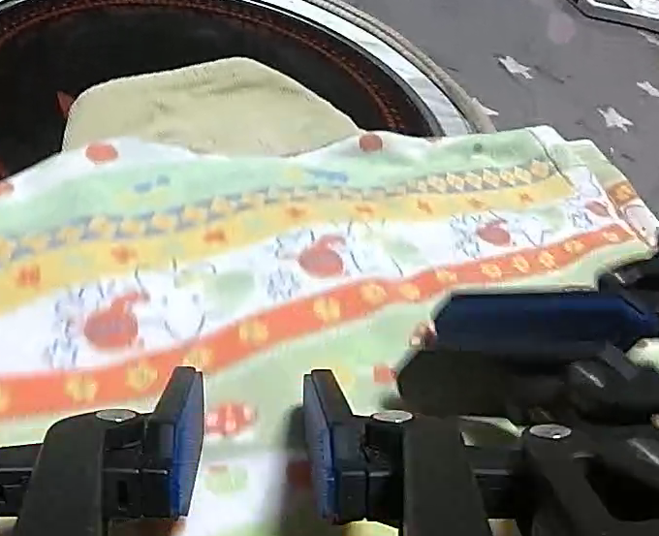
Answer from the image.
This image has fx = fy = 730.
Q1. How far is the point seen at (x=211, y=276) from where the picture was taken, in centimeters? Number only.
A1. 20.1

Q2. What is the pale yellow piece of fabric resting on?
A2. The pale yellow fabric is resting on the round black surface.

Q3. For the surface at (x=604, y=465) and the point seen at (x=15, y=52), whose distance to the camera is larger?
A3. point seen at (x=15, y=52)

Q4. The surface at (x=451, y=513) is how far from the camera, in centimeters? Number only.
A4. 7.9

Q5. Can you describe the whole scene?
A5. A colourful patterned cloth with green, yellow, white and orange bands is spread out, with black gripper parts with blue pads in front of it. Behind it are a pale yellow piece of fabric and a round black surface with a light rim. The grey surface at the upper right has white stars on it.

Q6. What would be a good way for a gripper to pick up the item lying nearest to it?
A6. Pinch a loose fold and lift gently.

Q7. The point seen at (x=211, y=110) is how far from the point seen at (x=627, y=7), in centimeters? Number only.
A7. 45.1

